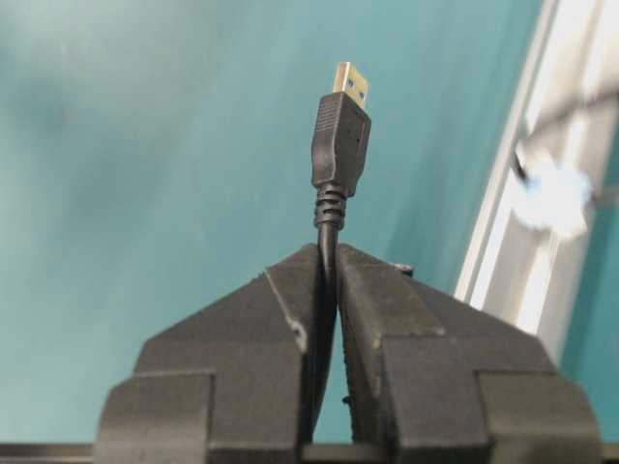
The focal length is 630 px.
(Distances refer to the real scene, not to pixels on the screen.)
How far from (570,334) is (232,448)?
0.588 ft

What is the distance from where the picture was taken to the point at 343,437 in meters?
0.20

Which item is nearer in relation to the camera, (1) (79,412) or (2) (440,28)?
(1) (79,412)

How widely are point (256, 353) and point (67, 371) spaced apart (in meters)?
0.14

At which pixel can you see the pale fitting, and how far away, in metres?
[553,193], 0.193 metres

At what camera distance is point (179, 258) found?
8.34 inches

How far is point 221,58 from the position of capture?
9.37 inches

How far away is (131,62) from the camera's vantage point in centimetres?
23.4

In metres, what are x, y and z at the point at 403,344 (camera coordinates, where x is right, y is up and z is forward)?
(0.012, -0.013, 0.079)

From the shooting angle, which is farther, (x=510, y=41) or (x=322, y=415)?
(x=510, y=41)

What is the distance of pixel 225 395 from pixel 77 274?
15.3 centimetres

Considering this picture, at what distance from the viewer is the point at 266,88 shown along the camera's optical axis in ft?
0.77

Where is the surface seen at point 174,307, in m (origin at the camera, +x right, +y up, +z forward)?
(-0.043, -0.022, 0.206)

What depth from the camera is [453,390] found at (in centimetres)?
7.0

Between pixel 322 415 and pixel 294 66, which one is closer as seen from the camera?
pixel 322 415

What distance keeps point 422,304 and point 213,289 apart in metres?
0.12

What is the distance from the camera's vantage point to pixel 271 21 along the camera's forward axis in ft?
0.81

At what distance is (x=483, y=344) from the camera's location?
7.8 centimetres
